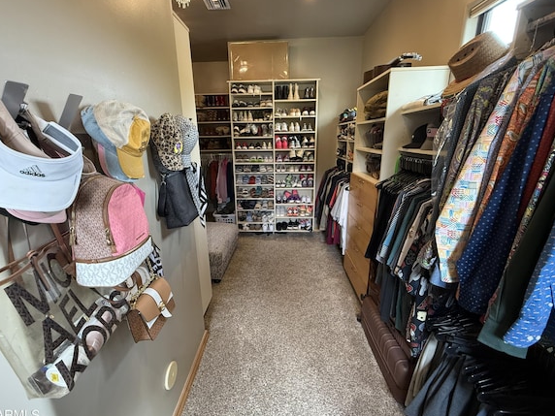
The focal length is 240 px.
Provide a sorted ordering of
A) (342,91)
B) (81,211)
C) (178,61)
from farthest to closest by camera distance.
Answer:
(342,91) → (178,61) → (81,211)

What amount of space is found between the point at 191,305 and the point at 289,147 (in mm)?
2657

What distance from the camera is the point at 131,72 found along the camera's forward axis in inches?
37.9

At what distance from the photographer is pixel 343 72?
3.60 m

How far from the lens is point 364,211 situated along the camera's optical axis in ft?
6.84

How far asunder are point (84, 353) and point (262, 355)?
54.2 inches

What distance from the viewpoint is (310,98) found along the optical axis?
134 inches

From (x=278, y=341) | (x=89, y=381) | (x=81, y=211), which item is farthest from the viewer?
(x=278, y=341)

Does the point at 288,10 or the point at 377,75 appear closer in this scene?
the point at 377,75

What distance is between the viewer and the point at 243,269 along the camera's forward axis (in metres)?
2.88

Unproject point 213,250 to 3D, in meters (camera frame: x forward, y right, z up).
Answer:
(2.64, -0.70, -0.46)

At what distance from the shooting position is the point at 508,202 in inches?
29.2

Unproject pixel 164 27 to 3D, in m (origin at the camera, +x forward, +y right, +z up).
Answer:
(1.21, -0.58, 0.92)

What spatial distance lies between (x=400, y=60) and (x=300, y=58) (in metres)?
2.20

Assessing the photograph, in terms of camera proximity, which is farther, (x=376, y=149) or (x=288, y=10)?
(x=288, y=10)

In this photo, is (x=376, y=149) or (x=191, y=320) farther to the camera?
(x=376, y=149)

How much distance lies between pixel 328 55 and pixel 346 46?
0.28m

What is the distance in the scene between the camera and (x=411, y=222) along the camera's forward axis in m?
1.34

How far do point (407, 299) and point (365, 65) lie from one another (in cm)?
325

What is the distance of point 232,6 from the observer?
251 centimetres

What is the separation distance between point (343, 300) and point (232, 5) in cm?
318

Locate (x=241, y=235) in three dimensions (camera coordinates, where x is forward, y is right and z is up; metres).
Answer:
(3.89, -0.59, -0.43)

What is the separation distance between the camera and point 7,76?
516 mm
